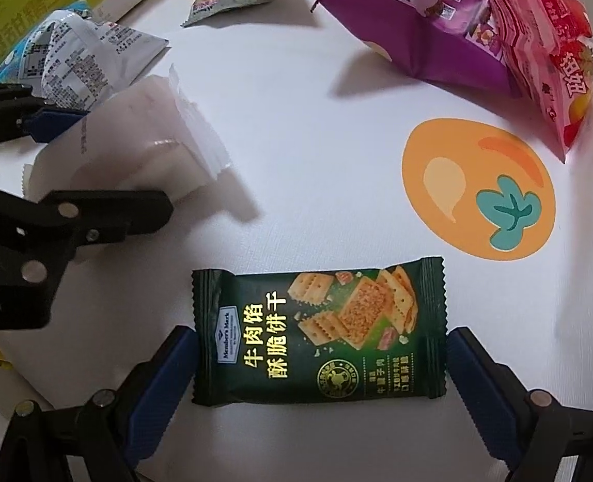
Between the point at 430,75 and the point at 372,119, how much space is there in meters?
0.048

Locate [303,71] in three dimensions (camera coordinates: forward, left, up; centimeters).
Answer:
(15.8, -0.3, 9.4)

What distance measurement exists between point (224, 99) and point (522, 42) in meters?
0.159

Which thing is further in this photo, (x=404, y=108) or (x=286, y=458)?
(x=404, y=108)

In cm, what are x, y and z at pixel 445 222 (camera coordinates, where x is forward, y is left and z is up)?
(11.7, -5.9, 0.7)

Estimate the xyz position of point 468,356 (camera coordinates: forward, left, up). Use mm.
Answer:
(79, -50, -34)

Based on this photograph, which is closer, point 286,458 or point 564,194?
point 286,458

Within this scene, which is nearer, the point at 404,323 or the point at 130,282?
the point at 404,323

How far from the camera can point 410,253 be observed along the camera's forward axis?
11.3 centimetres

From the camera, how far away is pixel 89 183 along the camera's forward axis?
0.319 ft

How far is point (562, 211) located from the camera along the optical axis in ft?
0.372

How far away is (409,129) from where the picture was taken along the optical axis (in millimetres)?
136

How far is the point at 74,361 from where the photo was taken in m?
0.106

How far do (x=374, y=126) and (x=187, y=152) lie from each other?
0.084 metres

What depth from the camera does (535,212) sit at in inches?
4.51

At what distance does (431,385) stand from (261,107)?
14.4cm

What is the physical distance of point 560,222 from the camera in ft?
0.364

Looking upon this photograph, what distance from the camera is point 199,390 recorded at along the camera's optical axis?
0.098 m

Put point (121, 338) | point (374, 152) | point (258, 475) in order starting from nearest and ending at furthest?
point (258, 475), point (121, 338), point (374, 152)

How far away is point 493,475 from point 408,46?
196 mm

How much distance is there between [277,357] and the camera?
97 millimetres

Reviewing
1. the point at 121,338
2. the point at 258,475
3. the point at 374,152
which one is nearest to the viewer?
the point at 258,475
